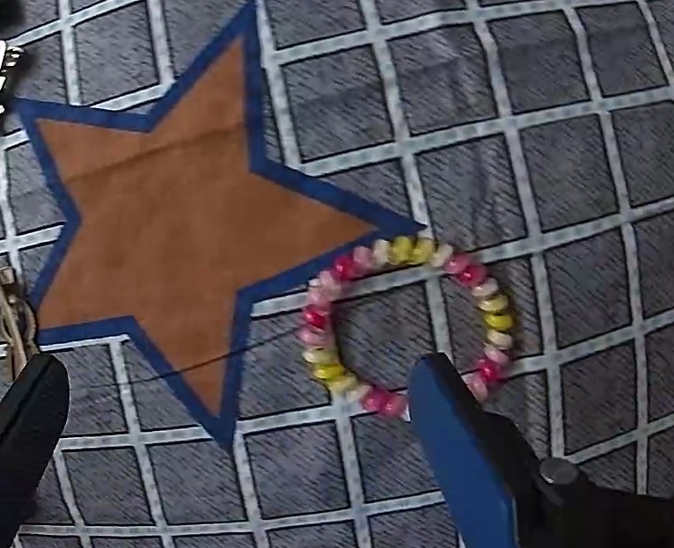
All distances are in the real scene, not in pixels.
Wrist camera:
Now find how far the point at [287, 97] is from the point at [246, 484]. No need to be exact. Somewhere around 14 cm.
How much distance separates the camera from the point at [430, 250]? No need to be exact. Close to 18 cm.
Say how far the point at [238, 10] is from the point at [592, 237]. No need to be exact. Looks like 15 cm.
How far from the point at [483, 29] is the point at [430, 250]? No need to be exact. The distance is about 8 cm.
